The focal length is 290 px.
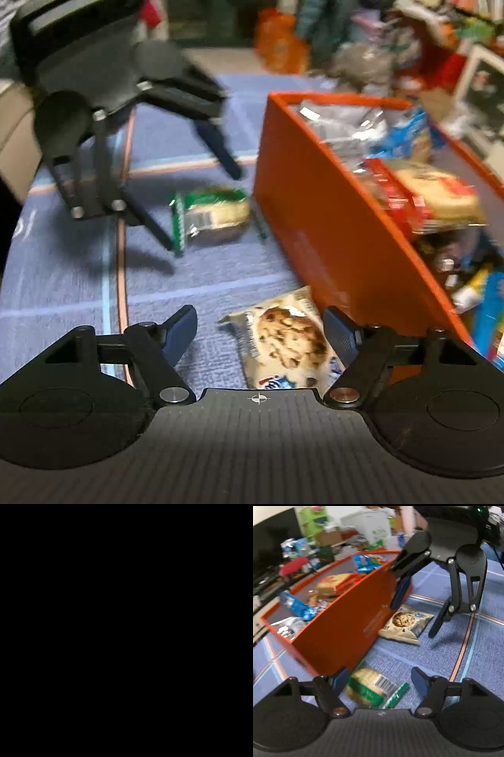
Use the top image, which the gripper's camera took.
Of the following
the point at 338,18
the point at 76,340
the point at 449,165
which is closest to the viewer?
the point at 76,340

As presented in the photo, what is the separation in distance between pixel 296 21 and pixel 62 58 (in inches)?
59.59

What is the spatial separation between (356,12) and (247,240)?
1422 millimetres

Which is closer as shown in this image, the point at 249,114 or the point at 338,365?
the point at 338,365

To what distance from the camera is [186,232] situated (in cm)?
22.4

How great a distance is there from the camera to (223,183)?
0.907ft

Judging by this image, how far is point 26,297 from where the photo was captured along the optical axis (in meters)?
0.179

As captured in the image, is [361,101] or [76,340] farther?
[361,101]

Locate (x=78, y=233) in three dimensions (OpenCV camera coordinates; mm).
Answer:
(-153, -15, 222)

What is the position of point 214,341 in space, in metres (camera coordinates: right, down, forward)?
(-0.026, 0.059, 0.186)

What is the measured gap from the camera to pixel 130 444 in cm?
4.2

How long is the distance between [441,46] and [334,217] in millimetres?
1766

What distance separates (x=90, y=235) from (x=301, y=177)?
0.180 metres

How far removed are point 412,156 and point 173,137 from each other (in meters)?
0.261

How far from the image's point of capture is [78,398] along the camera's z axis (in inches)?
1.94

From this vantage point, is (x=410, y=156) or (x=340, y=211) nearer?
(x=340, y=211)

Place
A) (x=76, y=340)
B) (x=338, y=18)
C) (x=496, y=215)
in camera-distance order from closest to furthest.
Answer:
(x=76, y=340), (x=496, y=215), (x=338, y=18)

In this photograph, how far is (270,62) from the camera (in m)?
1.567

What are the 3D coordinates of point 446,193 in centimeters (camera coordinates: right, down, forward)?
(11.9, -3.6, 14.6)

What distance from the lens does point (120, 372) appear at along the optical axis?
15.2cm

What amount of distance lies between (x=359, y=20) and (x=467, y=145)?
0.882 meters

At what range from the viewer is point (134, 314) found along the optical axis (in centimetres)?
18.9

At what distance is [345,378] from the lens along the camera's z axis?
2.53 inches
